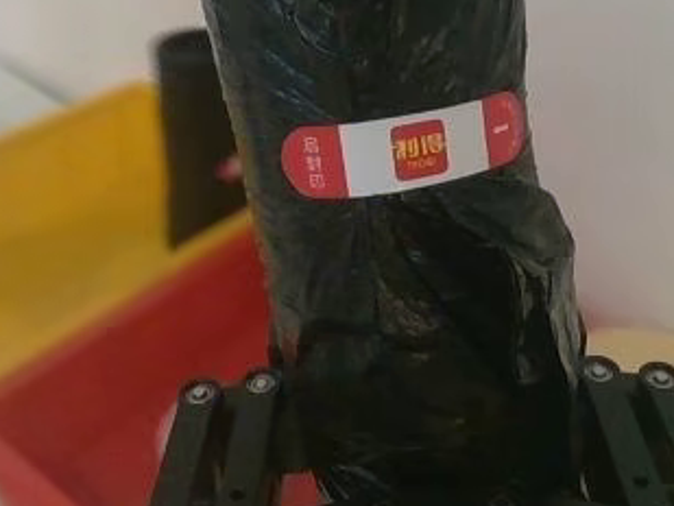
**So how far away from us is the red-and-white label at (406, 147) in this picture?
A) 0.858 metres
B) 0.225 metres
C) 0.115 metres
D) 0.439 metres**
C) 0.115 metres

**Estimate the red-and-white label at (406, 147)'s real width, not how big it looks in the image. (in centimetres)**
1.0 centimetres

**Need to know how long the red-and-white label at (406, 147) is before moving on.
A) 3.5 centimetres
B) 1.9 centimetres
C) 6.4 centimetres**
A) 3.5 centimetres

